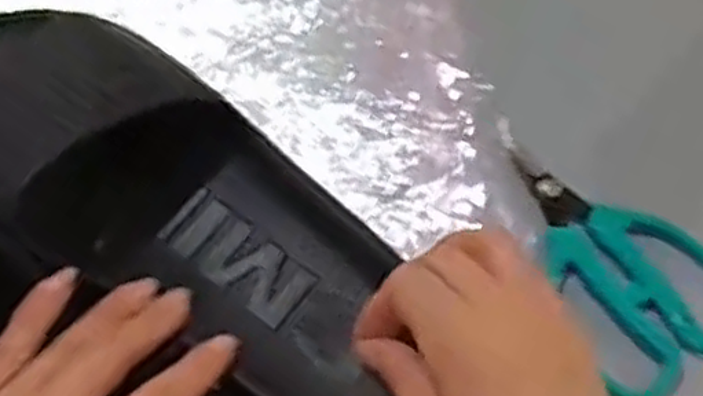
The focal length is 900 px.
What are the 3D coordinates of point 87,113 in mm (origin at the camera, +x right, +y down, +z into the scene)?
(-102, -33, 350)

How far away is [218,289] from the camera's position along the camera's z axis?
1.248 feet

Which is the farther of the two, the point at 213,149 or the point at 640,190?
the point at 640,190

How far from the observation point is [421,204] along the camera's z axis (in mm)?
399

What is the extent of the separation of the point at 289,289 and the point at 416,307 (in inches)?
3.13

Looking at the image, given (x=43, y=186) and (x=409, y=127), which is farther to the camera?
(x=409, y=127)

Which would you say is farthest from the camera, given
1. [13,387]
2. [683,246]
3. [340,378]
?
[683,246]

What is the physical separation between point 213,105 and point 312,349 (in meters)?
0.110

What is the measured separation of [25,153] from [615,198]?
261mm

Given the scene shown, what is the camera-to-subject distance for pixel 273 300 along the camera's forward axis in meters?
0.380

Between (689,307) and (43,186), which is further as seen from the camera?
(689,307)

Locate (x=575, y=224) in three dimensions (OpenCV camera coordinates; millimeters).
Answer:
(104, 12, 414)

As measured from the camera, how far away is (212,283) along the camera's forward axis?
38.1 cm

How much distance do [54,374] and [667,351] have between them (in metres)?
0.248

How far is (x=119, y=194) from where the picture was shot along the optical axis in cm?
36.5

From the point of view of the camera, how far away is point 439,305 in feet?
1.050

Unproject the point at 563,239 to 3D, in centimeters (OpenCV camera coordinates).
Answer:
(9.7, 1.9, 41.0)

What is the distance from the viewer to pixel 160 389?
32.9cm

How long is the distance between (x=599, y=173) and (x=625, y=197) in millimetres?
17

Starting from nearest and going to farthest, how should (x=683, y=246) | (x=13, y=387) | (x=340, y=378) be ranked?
1. (x=13, y=387)
2. (x=340, y=378)
3. (x=683, y=246)

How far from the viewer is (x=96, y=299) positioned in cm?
36.1

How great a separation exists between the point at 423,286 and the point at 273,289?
0.081m

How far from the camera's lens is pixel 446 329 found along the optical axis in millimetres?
312
